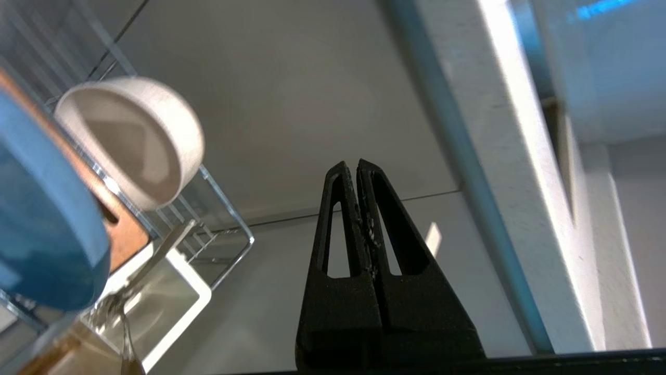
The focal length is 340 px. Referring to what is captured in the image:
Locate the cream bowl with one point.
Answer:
(132, 137)

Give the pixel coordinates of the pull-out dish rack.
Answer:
[229,229]

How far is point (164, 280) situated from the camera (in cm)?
31.4

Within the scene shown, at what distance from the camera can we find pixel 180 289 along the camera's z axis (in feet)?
1.035

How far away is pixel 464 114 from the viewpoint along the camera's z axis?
27.6 cm

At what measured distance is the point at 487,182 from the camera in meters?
0.303

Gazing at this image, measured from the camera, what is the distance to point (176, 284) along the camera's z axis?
0.314m

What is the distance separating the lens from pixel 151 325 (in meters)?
0.305

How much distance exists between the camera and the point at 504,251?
1.110ft
